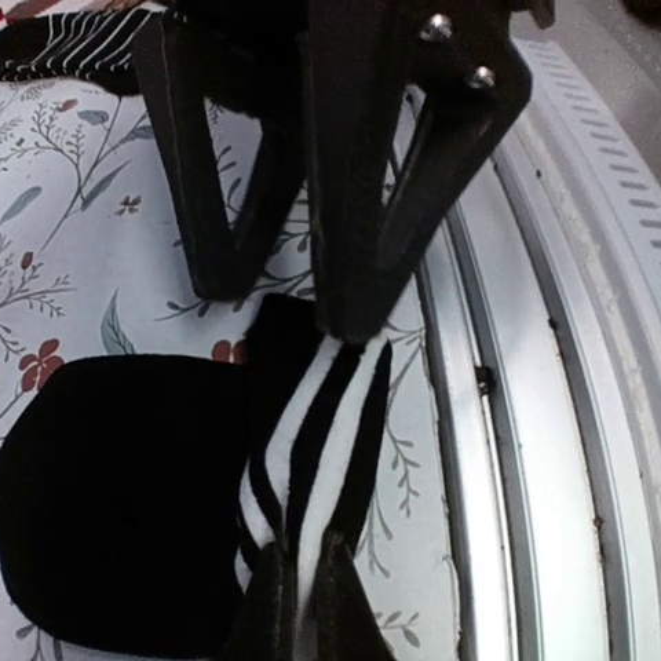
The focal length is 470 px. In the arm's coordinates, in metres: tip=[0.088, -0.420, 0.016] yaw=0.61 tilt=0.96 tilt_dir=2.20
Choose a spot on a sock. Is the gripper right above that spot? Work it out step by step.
Sock: pixel (80, 44)
Spot straight below the gripper: (305, 561)
Error right in the image: about -0.136 m
Error up in the image: about 0.255 m
Image right, in the arm's axes = (cos(yaw), sin(yaw)) = (cos(0.61), sin(0.61)) = (0.820, 0.573)
Image up, in the arm's axes = (-sin(yaw), cos(yaw)) = (-0.573, 0.820)
Move = error right * image right + error up * image up = -0.136 * (0.820, 0.573) + 0.255 * (-0.573, 0.820) = (-0.258, 0.131) m
Target = tip + move = (0.088, -0.420) + (-0.258, 0.131) = (-0.170, -0.289) m
Distance to move = sqrt((-0.258)^2 + 0.131^2) = 0.289 m
Lined up (within 0.02 m)? 0.289 >= 0.02, so no
